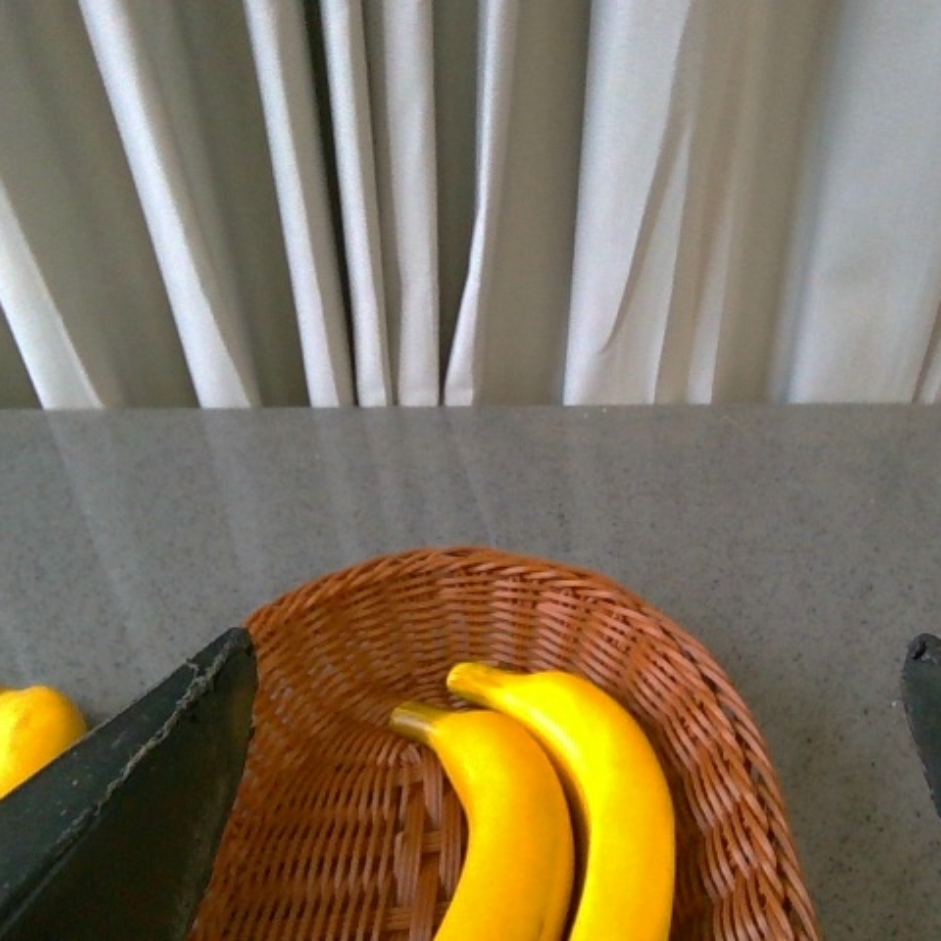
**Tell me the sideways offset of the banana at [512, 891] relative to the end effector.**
left 9 millimetres

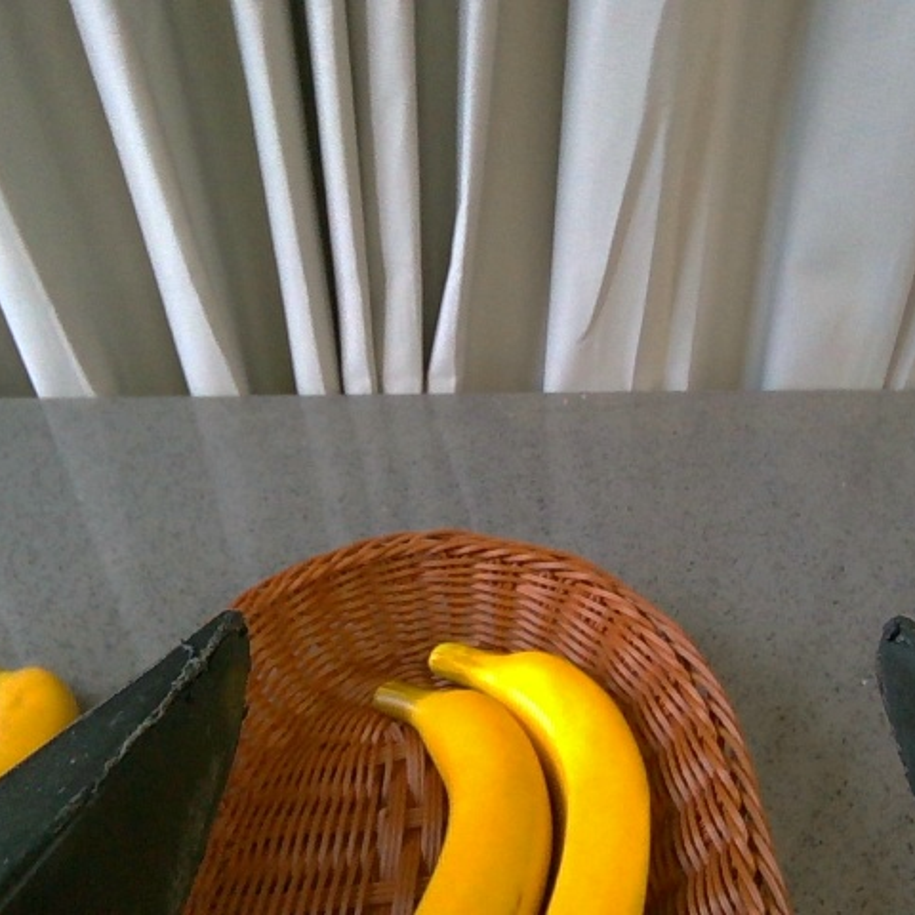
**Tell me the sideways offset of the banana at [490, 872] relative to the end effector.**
left 12 millimetres

